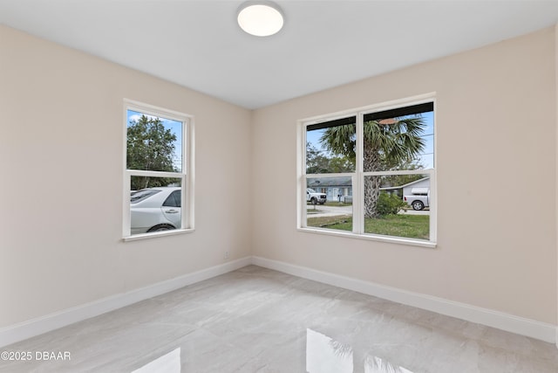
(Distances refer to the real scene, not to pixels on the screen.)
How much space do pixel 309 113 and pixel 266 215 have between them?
1.73 metres

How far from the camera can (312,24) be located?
2203 mm

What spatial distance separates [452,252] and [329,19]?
2.48 meters

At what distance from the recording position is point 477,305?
2.52m

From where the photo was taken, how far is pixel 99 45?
8.23 feet

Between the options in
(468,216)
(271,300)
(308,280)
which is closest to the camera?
(468,216)

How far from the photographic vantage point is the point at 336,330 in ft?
7.88

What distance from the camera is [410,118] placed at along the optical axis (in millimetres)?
3123

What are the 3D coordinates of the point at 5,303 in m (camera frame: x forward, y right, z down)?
(2.18, -2.25, 0.96)

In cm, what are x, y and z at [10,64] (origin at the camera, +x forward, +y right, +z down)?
(222, -225, -103)

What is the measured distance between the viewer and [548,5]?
196cm

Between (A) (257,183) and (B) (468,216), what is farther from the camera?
(A) (257,183)

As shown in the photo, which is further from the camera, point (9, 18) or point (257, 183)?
point (257, 183)

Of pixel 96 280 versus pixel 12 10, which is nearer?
pixel 12 10

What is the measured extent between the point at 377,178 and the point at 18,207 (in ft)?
11.9

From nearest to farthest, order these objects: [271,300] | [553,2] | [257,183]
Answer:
1. [553,2]
2. [271,300]
3. [257,183]

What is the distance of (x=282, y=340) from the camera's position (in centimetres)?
224

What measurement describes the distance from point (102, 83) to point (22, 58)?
608 millimetres

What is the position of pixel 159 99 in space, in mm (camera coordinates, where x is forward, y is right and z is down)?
(3256, -1465, -1073)

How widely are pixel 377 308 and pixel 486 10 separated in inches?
111

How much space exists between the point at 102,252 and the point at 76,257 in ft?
0.74

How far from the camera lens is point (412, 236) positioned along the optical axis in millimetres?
3053

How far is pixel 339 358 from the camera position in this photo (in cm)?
200
